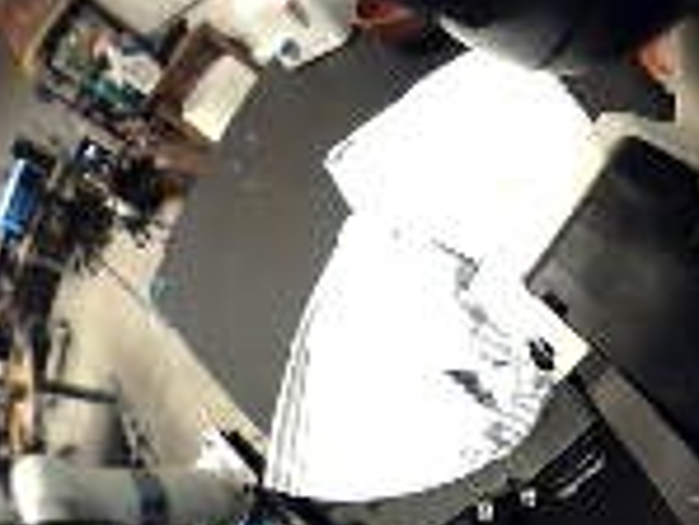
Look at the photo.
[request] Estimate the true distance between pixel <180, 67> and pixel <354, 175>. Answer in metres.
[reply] 1.204
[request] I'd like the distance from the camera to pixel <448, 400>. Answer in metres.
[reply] 0.275
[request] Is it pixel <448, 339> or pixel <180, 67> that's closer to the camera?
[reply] pixel <448, 339>
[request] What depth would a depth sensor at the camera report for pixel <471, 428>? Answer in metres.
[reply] 0.249
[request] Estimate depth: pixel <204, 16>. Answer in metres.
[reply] 1.286
